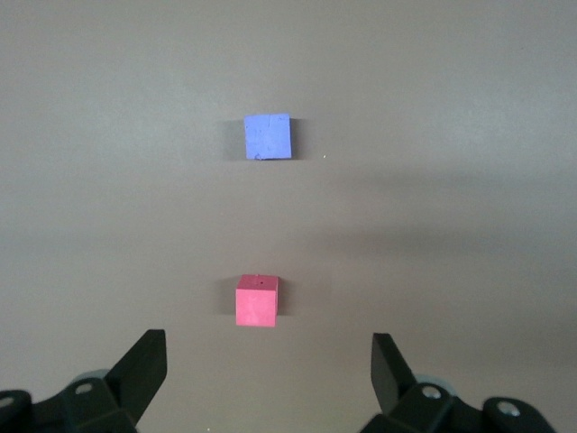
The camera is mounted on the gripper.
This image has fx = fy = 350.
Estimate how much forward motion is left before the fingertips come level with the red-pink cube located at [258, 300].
35.1 cm

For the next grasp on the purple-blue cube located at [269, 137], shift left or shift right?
left

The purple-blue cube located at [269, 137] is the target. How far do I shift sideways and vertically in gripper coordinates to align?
left by 2.1 cm, up by 14.7 cm

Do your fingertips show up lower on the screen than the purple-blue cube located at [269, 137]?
yep

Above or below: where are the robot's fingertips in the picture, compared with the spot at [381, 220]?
below

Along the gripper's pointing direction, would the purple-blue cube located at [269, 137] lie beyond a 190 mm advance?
yep

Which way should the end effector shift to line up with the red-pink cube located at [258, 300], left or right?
left

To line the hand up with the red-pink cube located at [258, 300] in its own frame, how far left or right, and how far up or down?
left by 4.0 cm, down by 8.9 cm

